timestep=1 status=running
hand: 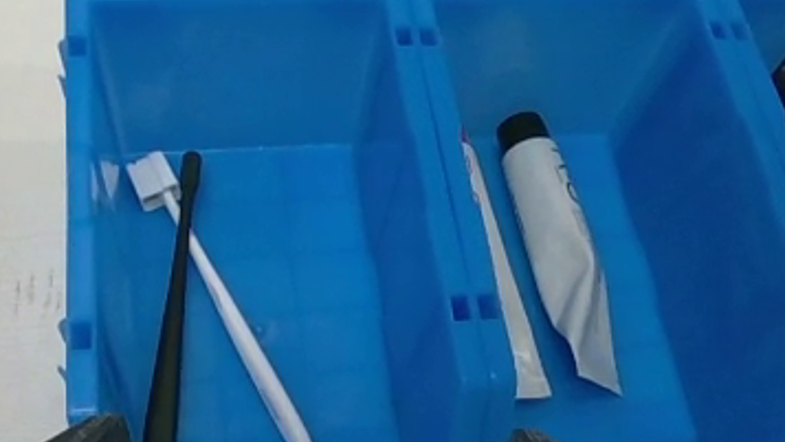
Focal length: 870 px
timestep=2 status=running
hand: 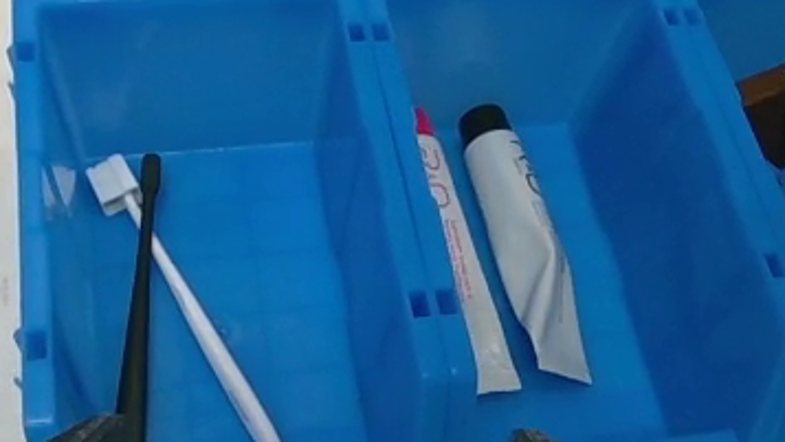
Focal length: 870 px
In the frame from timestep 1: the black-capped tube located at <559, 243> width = 3 centimeters
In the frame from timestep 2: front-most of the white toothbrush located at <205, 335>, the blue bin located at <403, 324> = the blue bin
